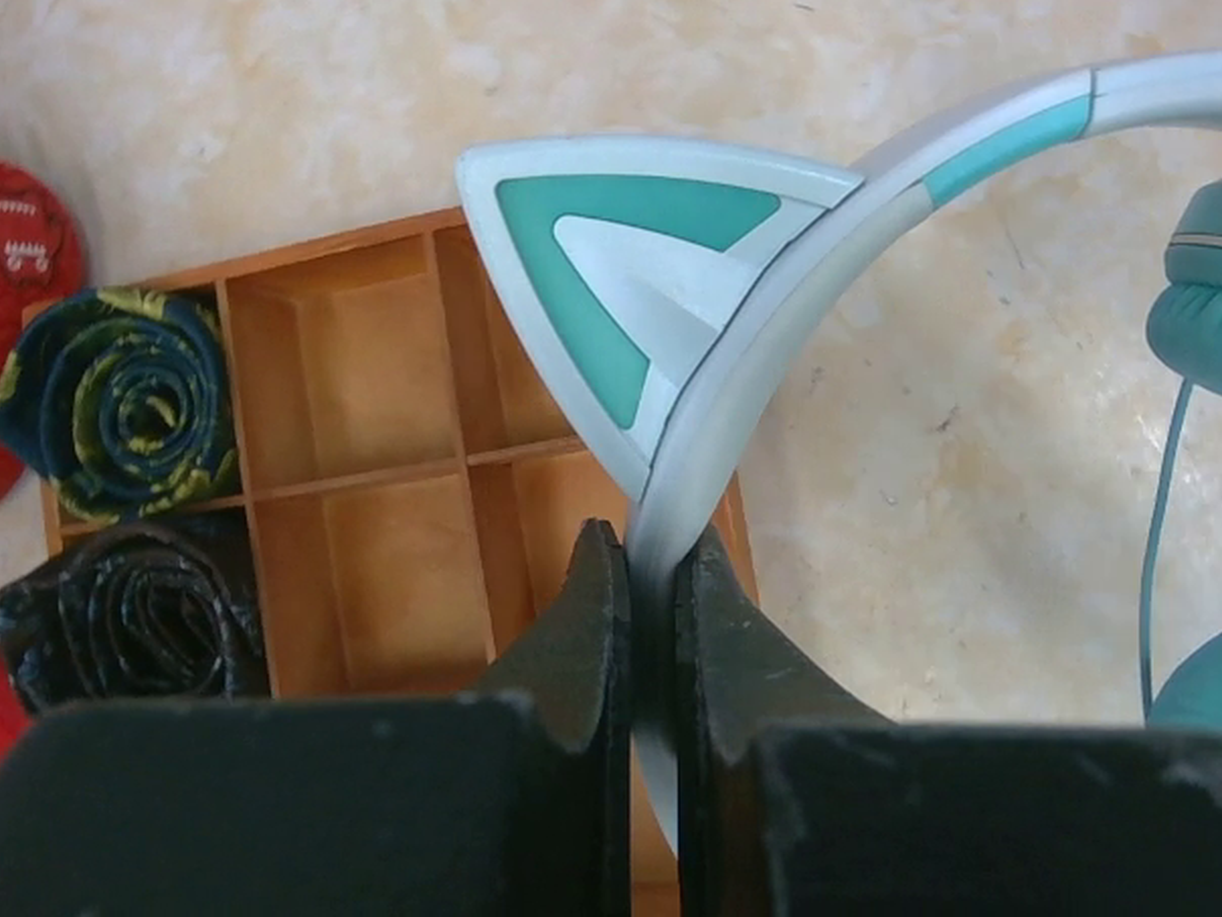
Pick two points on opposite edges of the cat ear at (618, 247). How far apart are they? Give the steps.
Real size ~ 3.8 cm
Edge pixels: (477, 148), (726, 323)
Apparent size = sqrt((726 - 477)**2 + (323 - 148)**2) = 304 px
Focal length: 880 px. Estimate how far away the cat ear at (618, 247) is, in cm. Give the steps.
Distance from the camera = focal length * real size / apparent size = 880 * 3.8 / 304 = 11.0 cm
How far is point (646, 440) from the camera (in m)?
0.12
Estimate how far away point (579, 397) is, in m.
0.12
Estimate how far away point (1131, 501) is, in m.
0.31
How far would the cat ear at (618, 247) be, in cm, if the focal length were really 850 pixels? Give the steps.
Distance from the camera = focal length * real size / apparent size = 850 * 3.8 / 304 = 10.6 cm
